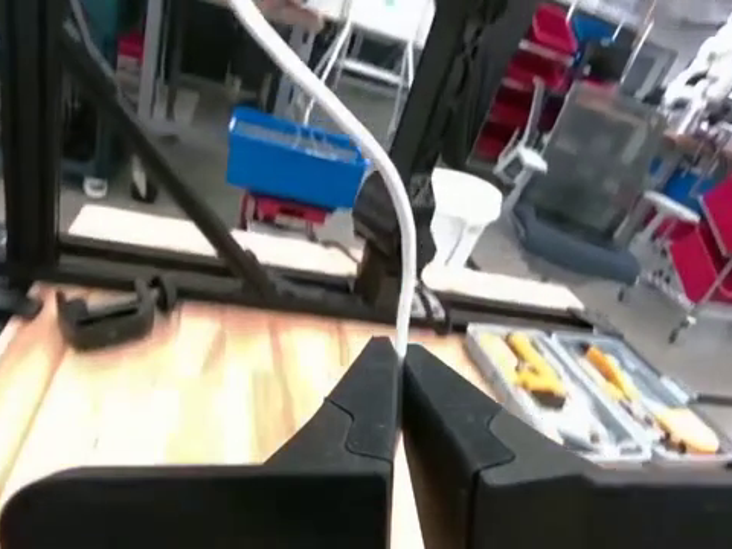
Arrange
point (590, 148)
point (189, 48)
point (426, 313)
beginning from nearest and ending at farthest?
point (426, 313), point (590, 148), point (189, 48)

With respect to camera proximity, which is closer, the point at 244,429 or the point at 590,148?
the point at 244,429

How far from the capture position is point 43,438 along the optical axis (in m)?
0.331

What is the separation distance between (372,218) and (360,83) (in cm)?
456.2

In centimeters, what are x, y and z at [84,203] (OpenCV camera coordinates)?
(-121.5, -30.6, 208.4)

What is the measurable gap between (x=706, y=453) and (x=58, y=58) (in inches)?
27.82

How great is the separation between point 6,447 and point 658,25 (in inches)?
226.03

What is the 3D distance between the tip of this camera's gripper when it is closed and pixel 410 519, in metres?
0.310

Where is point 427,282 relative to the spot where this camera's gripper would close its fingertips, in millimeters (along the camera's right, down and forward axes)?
(78, -7, 582)

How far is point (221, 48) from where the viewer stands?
303.5cm

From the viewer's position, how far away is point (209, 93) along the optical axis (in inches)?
118.33

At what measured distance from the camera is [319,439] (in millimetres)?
62

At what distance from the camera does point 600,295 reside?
3097 millimetres

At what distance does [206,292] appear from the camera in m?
0.511

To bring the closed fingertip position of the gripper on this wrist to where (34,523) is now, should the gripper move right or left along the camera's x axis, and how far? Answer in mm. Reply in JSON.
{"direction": "left", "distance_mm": 30}

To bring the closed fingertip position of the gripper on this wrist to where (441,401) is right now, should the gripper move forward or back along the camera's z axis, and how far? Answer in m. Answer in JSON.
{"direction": "back", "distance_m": 0.034}

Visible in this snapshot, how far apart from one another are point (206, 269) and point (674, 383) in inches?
23.24

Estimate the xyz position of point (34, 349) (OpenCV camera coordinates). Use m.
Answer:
(-0.273, 0.062, 0.394)

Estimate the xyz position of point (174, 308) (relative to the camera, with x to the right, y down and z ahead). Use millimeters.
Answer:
(-194, 35, 492)

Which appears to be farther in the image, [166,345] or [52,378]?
[166,345]

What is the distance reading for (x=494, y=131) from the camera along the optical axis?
175.92 inches

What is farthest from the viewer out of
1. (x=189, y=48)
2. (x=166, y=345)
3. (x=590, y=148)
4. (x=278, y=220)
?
(x=189, y=48)

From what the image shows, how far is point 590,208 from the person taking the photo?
2.365m

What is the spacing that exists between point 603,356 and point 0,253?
67.5 centimetres

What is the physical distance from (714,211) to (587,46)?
81.68 inches

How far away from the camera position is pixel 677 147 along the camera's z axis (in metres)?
3.017
